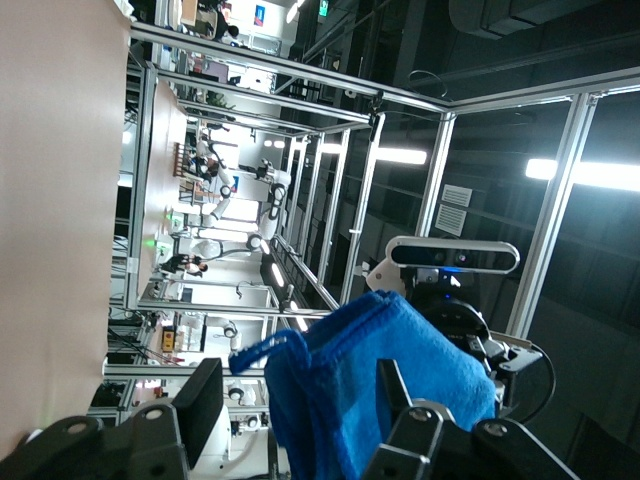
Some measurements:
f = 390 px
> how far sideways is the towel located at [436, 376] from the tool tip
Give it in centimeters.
6.8 cm right
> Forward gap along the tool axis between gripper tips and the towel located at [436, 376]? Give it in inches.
1.2 in
